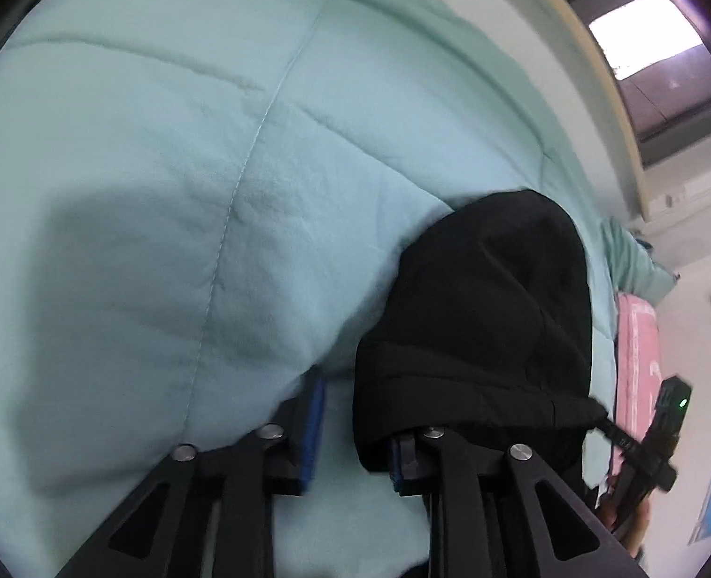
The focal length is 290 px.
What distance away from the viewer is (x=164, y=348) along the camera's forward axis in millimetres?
82

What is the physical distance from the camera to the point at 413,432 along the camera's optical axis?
8.5 centimetres

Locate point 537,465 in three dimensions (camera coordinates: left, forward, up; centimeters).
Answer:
(-5.2, 5.9, -4.9)

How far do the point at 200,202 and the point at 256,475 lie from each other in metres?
0.09

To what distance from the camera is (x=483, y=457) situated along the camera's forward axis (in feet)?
0.23

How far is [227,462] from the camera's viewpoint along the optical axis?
67 mm

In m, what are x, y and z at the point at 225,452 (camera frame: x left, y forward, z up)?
(0.039, 0.071, -0.049)

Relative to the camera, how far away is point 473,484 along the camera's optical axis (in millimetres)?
56

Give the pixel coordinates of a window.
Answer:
(660, 49)

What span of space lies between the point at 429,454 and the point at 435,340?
55 millimetres

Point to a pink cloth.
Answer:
(636,349)

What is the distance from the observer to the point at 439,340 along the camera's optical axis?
0.12 metres

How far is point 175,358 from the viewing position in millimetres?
85

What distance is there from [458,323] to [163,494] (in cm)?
12.8

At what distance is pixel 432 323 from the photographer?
12.3 centimetres

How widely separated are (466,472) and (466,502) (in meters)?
0.01
